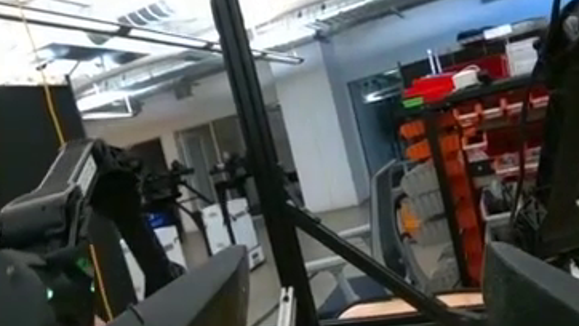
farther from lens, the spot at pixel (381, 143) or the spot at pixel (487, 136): spot at pixel (381, 143)
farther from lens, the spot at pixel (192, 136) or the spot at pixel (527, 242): spot at pixel (192, 136)
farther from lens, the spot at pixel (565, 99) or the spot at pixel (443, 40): spot at pixel (443, 40)
